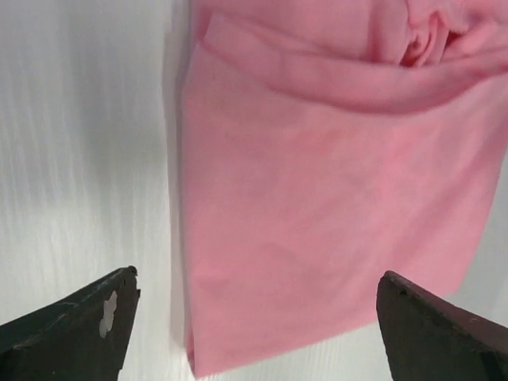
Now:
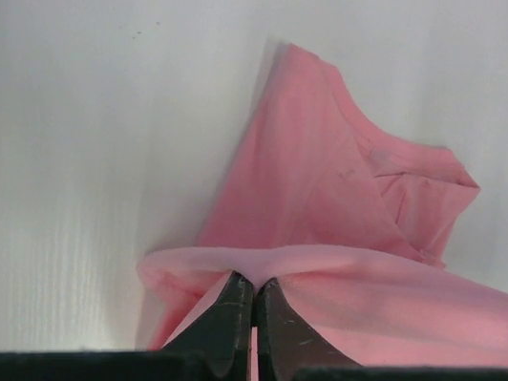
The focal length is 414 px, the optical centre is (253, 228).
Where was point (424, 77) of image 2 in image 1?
out of view
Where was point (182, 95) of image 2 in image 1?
out of view
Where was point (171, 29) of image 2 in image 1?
out of view
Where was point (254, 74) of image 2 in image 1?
out of view
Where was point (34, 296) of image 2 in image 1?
out of view
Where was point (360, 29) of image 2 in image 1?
out of view
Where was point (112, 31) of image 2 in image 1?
out of view
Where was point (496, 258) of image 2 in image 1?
out of view
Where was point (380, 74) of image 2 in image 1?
out of view
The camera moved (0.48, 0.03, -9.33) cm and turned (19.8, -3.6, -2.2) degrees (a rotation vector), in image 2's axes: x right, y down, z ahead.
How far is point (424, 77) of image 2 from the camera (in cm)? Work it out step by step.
Same point in image 1: out of view, so can't triangulate
Depth by eye ≈ 34.9 cm
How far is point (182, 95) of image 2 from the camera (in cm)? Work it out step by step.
Same point in image 1: out of view, so can't triangulate
Depth by eye ≈ 27.2 cm
